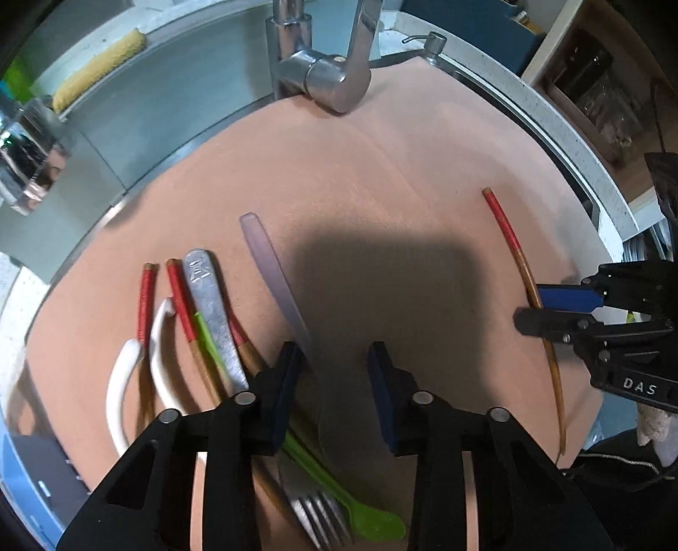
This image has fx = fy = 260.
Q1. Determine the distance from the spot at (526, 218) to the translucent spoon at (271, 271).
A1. Approximately 0.192m.

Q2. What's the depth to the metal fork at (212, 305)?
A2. Approximately 0.121m.

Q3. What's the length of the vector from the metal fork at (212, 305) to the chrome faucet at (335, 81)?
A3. Approximately 0.161m.

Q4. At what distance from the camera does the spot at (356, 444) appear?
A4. Approximately 0.113m.

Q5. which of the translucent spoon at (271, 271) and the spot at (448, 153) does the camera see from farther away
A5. The spot at (448, 153).

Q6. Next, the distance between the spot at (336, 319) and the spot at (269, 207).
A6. Approximately 0.074m.

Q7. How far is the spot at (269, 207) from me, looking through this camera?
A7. Approximately 0.143m.

